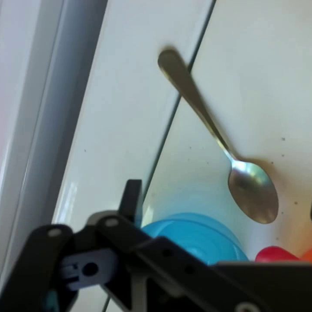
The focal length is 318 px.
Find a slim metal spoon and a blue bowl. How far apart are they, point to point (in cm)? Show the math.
Slim metal spoon: pixel (244, 173), depth ≈ 27.0 cm
Blue bowl: pixel (202, 236), depth ≈ 25.3 cm
Gap in the image plane ≈ 6.1 cm
Depth gap = 27.0 − 25.3 = 1.7 cm
Distance = √(gap in the image plane² + depth gap²) = √(6.1² + 1.7²) = 6.3 cm
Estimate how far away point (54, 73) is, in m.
0.32
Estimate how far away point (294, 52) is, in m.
0.24
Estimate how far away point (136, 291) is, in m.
0.10
